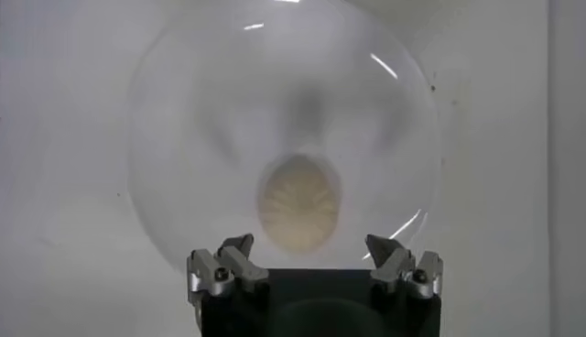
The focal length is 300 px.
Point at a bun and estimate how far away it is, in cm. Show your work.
Pixel: (299, 203)
Edge pixels: (275, 243), (323, 169)
Apparent span = sqrt((323 - 275)^2 + (243 - 169)^2) = 88 px
True span: about 9.1 cm
Distance from the camera = focal length * true span / apparent span = 300 * 9.1 / 88 = 31.0 cm
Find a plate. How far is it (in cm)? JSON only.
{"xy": [183, 137], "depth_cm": 29.2}
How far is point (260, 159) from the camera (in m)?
0.30
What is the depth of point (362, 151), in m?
0.32
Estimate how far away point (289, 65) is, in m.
0.30
